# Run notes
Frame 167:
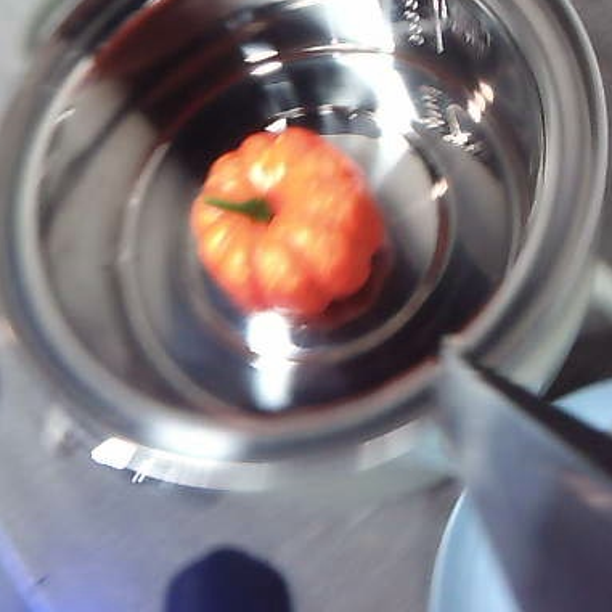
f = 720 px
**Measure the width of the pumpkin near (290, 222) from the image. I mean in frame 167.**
8 centimeters

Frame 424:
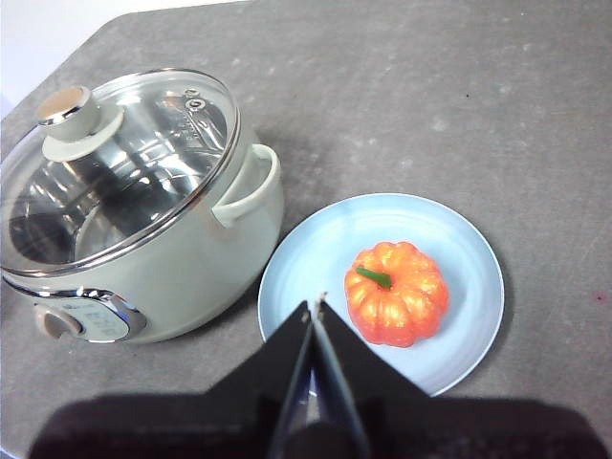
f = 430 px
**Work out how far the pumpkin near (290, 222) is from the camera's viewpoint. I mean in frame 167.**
29 centimeters

